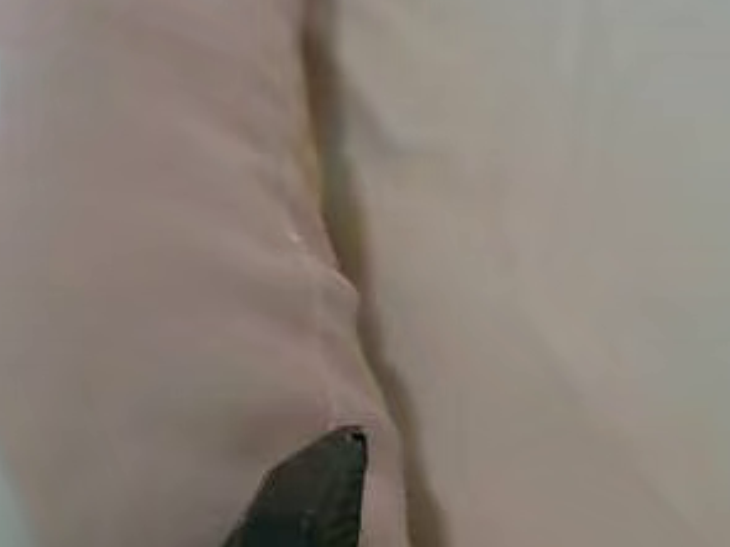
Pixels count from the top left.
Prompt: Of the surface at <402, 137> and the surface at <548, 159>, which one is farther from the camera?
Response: surface at <402, 137>

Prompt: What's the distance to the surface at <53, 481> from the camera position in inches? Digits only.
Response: 3.7

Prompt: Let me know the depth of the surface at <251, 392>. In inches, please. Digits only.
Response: 5.1

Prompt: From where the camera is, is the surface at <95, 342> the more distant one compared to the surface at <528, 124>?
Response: no

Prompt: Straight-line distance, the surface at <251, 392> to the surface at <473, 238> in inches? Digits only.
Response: 3.2

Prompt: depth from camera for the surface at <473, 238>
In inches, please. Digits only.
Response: 7.7

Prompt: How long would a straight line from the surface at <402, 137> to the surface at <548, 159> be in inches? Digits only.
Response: 1.7

